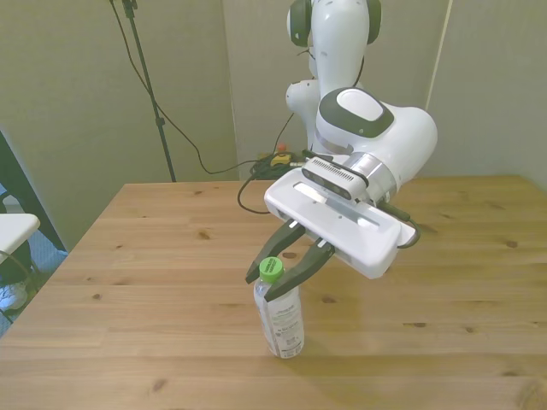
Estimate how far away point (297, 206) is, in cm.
45.8
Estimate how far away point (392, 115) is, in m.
0.479
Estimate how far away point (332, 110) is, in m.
0.472
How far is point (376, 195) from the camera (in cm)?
43.2
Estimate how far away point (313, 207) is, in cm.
44.9
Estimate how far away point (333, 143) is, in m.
0.498
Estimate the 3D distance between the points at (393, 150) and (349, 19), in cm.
27.5
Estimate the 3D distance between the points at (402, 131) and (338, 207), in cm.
14.1
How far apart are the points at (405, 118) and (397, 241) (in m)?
0.191
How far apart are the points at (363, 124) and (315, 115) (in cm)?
7.8
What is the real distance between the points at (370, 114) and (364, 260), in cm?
20.9
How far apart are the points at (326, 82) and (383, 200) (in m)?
0.306
